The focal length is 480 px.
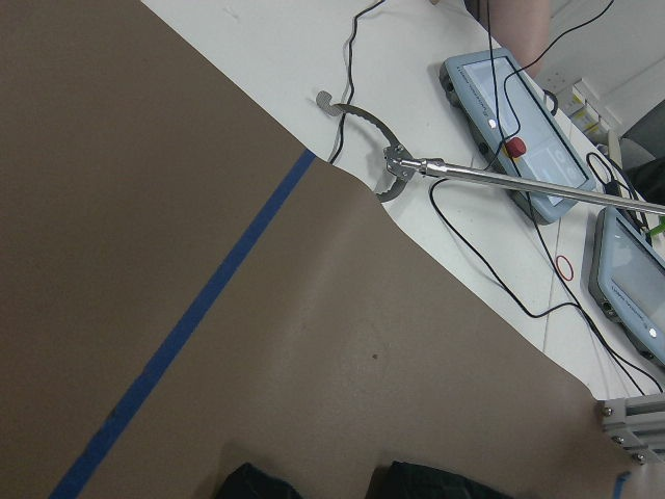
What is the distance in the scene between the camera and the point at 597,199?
0.761 meters

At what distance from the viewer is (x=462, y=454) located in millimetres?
353

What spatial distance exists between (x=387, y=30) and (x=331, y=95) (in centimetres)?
20.8

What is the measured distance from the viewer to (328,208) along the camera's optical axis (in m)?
0.370

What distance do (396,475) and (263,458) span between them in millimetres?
94

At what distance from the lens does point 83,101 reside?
0.295 m

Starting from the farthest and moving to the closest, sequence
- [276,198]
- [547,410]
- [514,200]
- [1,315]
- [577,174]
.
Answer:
1. [577,174]
2. [514,200]
3. [547,410]
4. [276,198]
5. [1,315]

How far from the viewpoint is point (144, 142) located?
1.008ft

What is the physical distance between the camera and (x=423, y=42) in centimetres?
77.6

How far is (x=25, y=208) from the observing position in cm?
25.3

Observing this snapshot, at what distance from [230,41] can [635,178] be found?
1338 mm

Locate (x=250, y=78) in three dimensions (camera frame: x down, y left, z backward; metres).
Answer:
(-0.191, 0.090, -0.531)

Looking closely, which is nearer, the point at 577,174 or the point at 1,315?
the point at 1,315

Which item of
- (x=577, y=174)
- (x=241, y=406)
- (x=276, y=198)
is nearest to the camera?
(x=241, y=406)

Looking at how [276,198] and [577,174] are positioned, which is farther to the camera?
[577,174]

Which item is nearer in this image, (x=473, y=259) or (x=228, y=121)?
(x=228, y=121)

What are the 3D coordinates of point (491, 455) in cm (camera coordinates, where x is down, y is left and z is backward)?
(15.5, -12.1, -36.9)

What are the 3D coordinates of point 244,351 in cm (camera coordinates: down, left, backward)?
(6.0, 5.3, -29.0)

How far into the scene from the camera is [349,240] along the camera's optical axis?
1.217 ft

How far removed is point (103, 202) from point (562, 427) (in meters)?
0.410

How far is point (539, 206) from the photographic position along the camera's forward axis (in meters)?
0.721

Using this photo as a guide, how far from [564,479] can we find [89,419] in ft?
1.221

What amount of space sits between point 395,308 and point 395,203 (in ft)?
0.784
